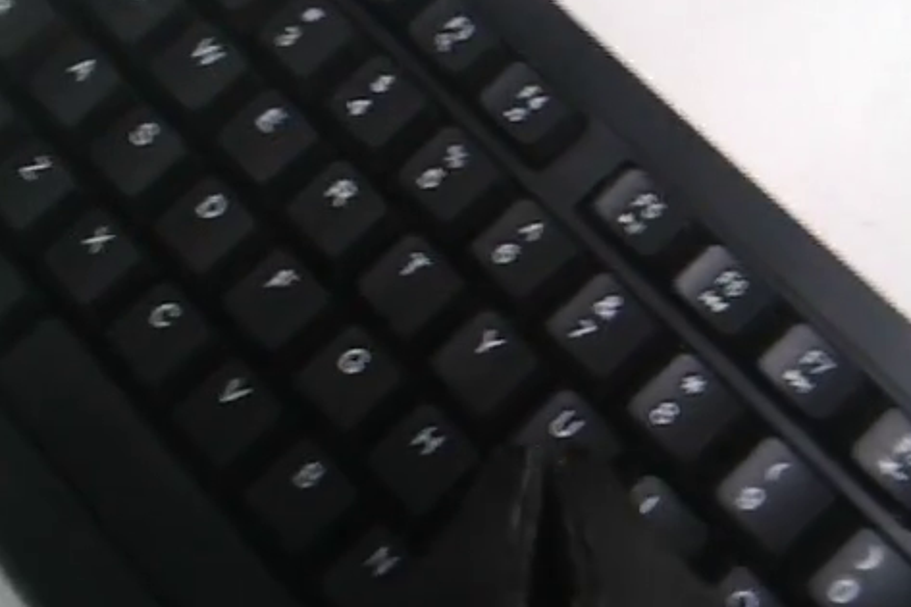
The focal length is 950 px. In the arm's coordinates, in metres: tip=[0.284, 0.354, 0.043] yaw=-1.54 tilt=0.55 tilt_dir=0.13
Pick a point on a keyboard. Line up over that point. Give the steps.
Keyboard: pixel (297, 216)
Spot straight below the gripper: (549, 546)
Error right in the picture ~ -0.045 m
Error up in the picture ~ 0.055 m
Picture right, in the arm's axes = (cos(yaw), sin(yaw)) = (cos(-1.54), sin(-1.54)) = (0.031, -1.000)
Picture up, in the arm's axes = (-sin(yaw), cos(yaw)) = (1.000, 0.031)
Move = error right * picture right + error up * picture up = -0.045 * (0.031, -1.000) + 0.055 * (1.000, 0.031) = (0.054, 0.047) m
New position = tip + move = (0.284, 0.354) + (0.054, 0.047) = (0.338, 0.401) m
Length of the move = sqrt(0.054**2 + 0.047**2) = 0.072 m
Lined up already (within 0.02 m)? 0.072 >= 0.02, so no
